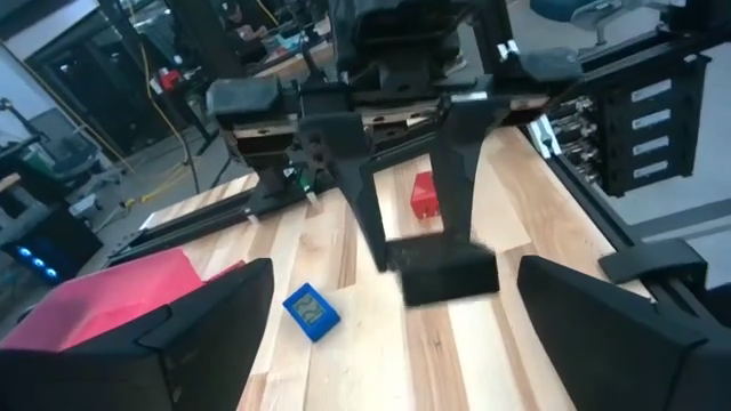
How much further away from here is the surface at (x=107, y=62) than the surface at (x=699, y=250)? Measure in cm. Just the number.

323.9

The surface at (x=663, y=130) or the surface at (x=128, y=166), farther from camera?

surface at (x=128, y=166)

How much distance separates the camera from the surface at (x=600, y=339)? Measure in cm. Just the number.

7.6

